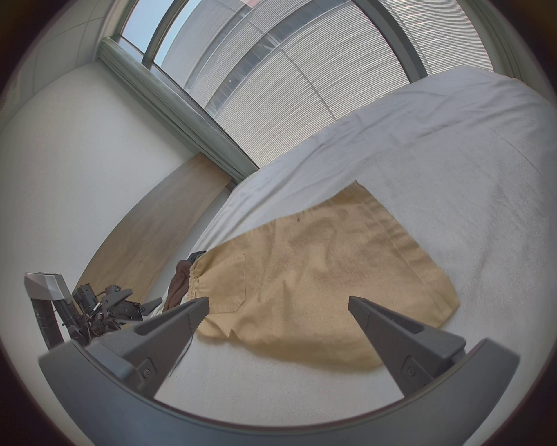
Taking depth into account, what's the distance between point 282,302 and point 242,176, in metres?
1.263 metres.
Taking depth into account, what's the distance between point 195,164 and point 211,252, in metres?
1.073 metres.
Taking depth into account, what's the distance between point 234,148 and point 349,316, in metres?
1.283 metres.
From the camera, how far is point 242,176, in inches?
50.6 inches.
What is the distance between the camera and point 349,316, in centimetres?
12.1 centimetres.
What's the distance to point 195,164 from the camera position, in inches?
44.2 inches.
